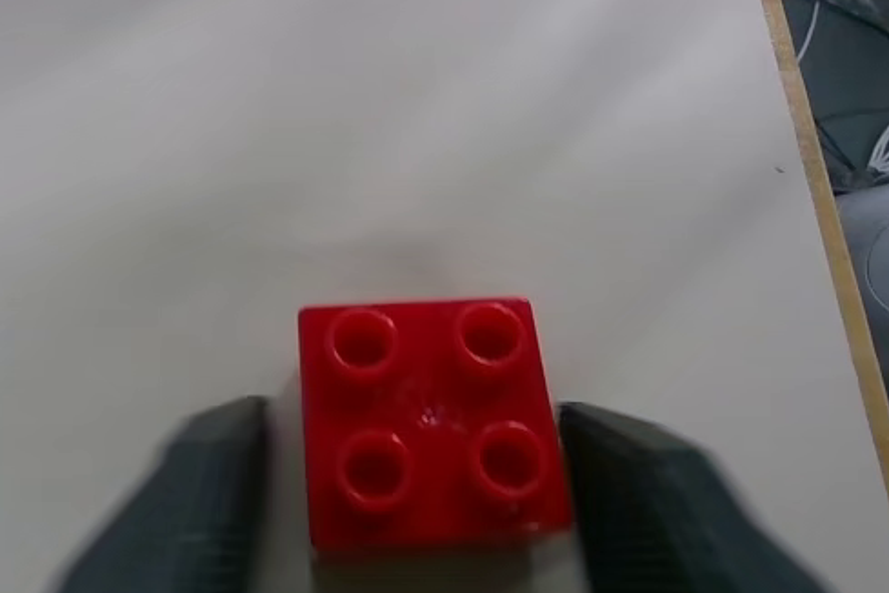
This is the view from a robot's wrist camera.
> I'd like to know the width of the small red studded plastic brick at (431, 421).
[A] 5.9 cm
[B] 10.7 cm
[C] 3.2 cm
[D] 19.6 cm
C
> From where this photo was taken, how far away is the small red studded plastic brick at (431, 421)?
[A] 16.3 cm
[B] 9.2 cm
B
